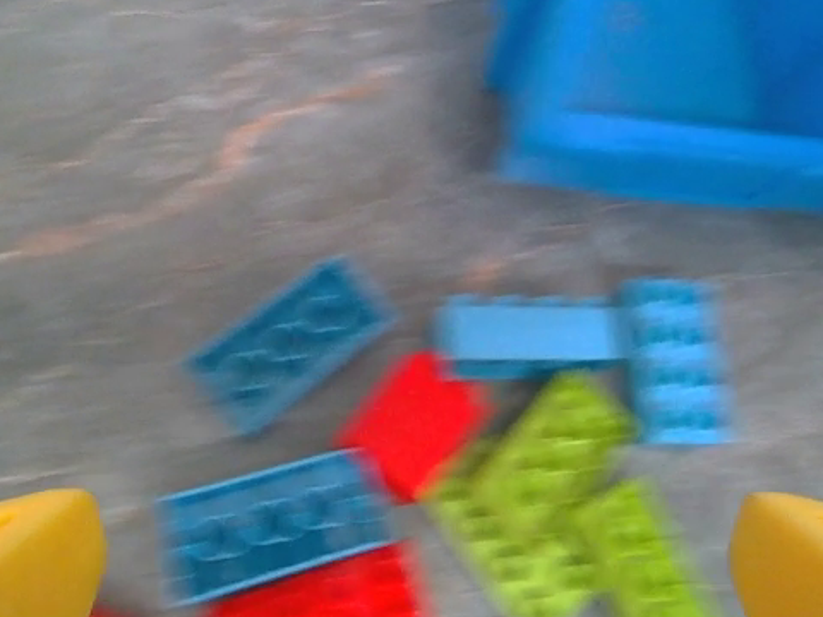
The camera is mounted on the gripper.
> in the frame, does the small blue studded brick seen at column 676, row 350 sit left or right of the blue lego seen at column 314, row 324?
Right
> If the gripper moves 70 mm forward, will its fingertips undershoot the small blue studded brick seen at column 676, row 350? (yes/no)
Yes
